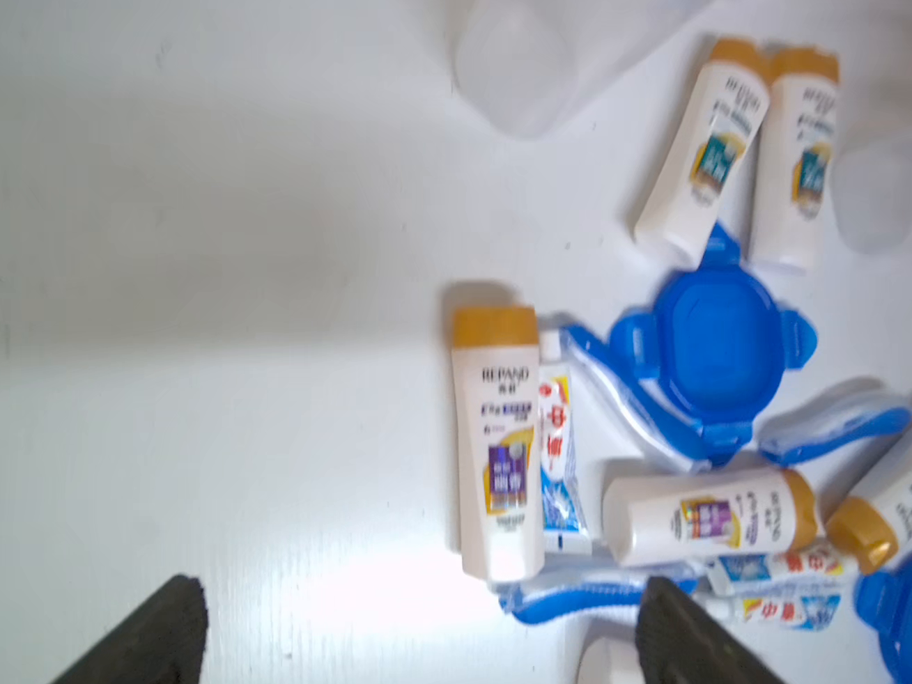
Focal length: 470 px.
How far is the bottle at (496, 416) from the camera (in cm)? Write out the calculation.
True size ≈ 12.3 cm
Edges: (494, 307), (500, 584)
Size in the image = √((500 - 494)² + (584 - 307)²) = 277 px
Depth = focal length × true size / size in the image = 470 × 12.3 / 277 = 20.9 cm
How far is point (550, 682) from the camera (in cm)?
24.1
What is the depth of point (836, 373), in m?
0.285
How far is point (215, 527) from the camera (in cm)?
20.6
